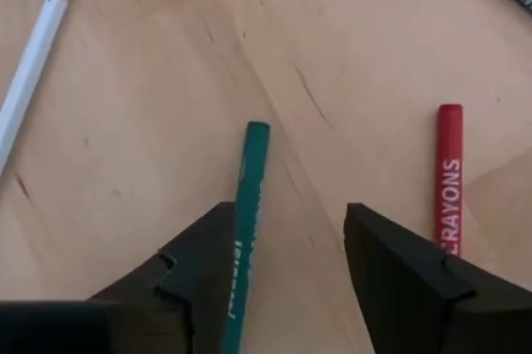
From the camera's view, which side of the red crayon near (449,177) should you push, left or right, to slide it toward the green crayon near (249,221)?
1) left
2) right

2

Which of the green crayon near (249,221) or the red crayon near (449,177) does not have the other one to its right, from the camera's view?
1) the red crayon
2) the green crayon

1

